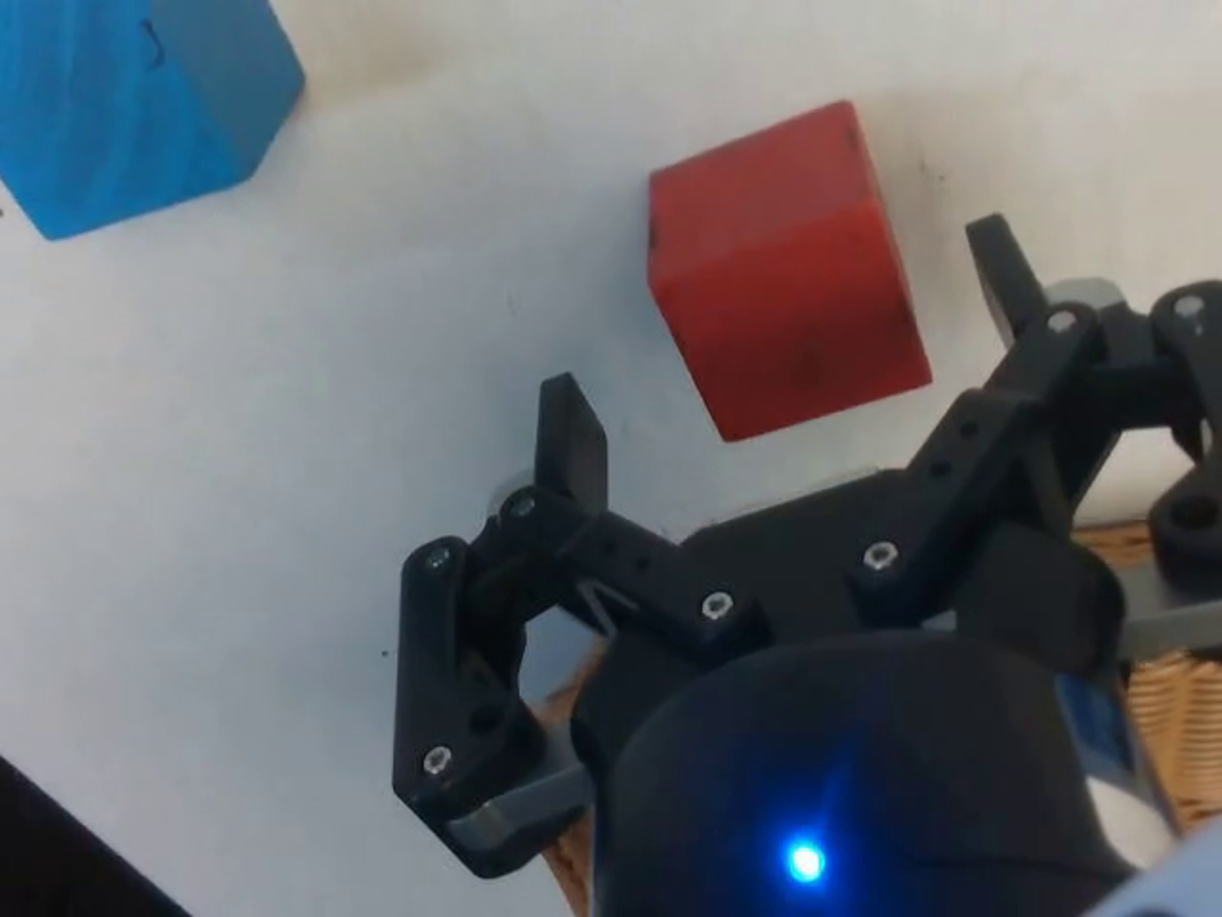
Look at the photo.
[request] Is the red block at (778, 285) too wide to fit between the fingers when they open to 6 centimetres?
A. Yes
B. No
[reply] B
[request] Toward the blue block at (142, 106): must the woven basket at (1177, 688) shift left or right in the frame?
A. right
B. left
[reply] B
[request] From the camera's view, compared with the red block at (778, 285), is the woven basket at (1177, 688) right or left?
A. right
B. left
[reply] A
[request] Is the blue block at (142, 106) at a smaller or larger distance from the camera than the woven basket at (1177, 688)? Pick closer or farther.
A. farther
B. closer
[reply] B
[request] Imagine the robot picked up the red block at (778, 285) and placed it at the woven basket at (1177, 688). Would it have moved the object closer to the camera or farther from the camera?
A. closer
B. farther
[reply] B
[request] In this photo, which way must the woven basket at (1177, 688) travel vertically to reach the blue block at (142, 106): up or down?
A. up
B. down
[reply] A
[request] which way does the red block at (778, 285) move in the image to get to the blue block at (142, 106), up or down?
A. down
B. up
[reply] B
